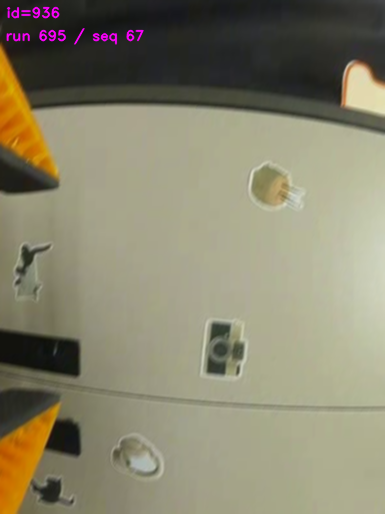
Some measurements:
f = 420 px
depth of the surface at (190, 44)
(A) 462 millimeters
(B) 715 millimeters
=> (B) 715 millimeters
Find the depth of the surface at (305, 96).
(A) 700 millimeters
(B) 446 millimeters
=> (A) 700 millimeters
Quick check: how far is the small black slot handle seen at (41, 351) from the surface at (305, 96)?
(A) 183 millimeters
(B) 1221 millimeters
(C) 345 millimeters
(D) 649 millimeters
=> (D) 649 millimeters
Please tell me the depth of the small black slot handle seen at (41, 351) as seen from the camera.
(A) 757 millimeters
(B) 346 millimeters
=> (B) 346 millimeters
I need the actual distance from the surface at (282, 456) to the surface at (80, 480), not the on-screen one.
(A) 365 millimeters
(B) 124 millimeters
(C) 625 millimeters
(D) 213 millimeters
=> (D) 213 millimeters
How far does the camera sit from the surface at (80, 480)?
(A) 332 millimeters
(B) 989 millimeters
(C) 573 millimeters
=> (A) 332 millimeters
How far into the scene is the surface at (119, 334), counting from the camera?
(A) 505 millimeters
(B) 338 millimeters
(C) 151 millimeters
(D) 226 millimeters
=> (B) 338 millimeters
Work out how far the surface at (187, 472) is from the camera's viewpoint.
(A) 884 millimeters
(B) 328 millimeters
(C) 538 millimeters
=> (B) 328 millimeters
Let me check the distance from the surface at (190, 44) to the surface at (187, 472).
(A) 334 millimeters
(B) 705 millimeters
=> (B) 705 millimeters
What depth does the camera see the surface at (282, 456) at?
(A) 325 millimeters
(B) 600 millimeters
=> (A) 325 millimeters
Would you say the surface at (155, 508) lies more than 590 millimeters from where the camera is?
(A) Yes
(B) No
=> (B) No
